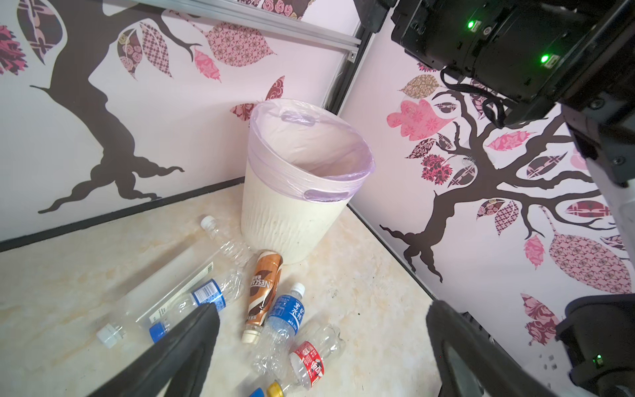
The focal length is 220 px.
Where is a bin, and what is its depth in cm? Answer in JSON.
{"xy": [292, 219], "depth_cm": 43.4}
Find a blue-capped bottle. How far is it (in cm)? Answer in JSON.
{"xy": [206, 295], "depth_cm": 40.3}
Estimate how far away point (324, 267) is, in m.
0.60
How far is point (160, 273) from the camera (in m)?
0.41
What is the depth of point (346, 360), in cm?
47.0
